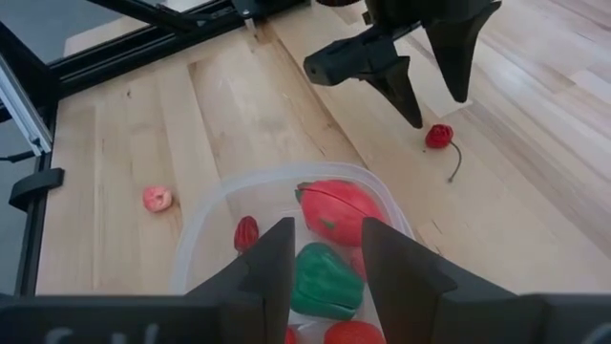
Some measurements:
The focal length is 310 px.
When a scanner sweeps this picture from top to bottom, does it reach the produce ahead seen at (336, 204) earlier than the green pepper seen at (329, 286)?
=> yes
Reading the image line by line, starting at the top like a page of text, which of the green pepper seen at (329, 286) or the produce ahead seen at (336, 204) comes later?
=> the green pepper
